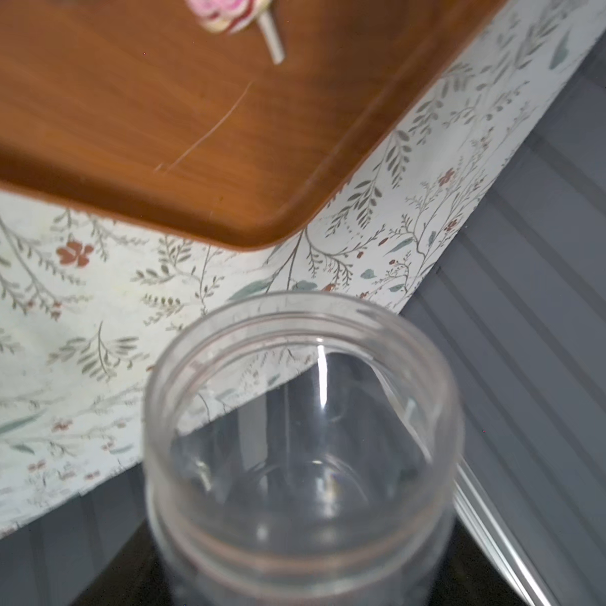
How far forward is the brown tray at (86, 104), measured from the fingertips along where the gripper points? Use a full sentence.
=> The brown tray at (86, 104) lies ahead of the gripper tips, along the gripper axis, by 5.1cm.
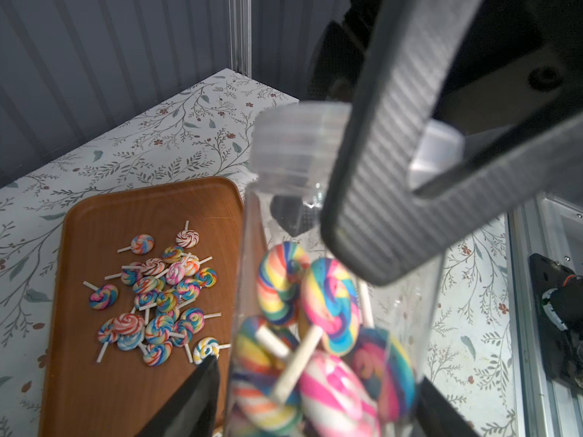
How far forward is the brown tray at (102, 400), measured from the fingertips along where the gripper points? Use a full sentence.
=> The brown tray at (102, 400) lies ahead of the gripper tips, along the gripper axis, by 7.6cm.
